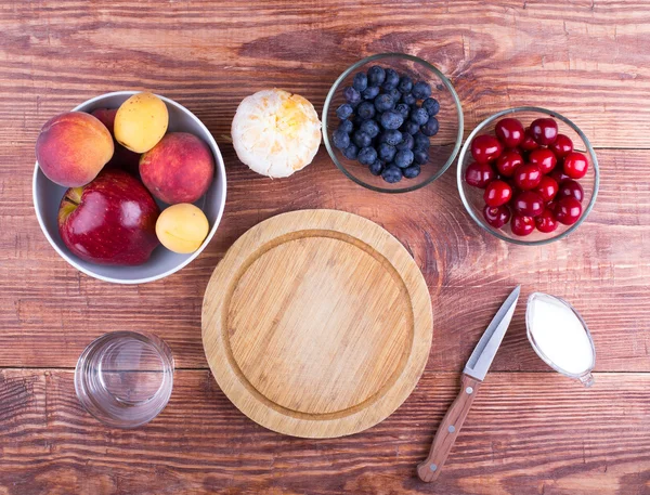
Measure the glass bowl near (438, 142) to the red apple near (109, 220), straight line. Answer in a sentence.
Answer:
The distance of the glass bowl near (438, 142) from the red apple near (109, 220) is about 29.3 cm.
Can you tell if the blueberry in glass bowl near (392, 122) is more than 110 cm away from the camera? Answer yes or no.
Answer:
no
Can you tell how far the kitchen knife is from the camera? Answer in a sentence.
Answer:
By my estimate, the kitchen knife is 82.0 cm from the camera.
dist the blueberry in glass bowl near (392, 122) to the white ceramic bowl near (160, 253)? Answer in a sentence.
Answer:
Between the blueberry in glass bowl near (392, 122) and the white ceramic bowl near (160, 253), the distance is 22.3 cm.
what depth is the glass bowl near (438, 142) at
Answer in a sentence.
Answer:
Seen from the camera, the glass bowl near (438, 142) lies at a depth of 81.5 cm.
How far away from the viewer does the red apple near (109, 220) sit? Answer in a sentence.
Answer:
In this image, the depth of the red apple near (109, 220) is roughly 72.7 cm.
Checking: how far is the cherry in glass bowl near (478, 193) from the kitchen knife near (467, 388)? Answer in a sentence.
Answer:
The real-world distance between the cherry in glass bowl near (478, 193) and the kitchen knife near (467, 388) is approximately 17.4 cm.
